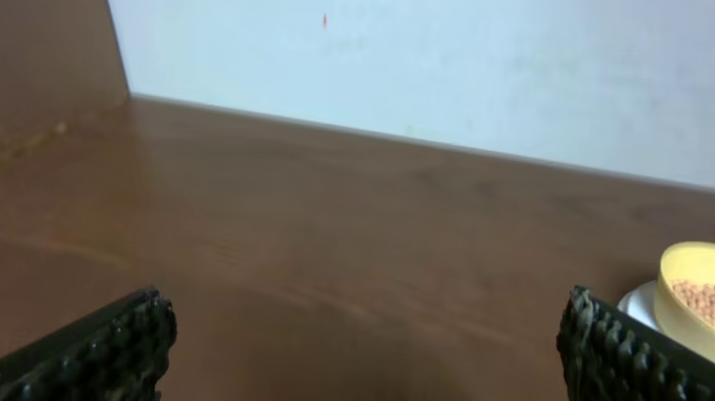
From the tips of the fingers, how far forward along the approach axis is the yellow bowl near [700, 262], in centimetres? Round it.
Around 22 cm forward.
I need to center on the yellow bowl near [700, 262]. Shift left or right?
Right for the yellow bowl near [700, 262].
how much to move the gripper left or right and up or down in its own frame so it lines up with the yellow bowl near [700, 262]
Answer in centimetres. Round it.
It's 28 cm right and 16 cm down.
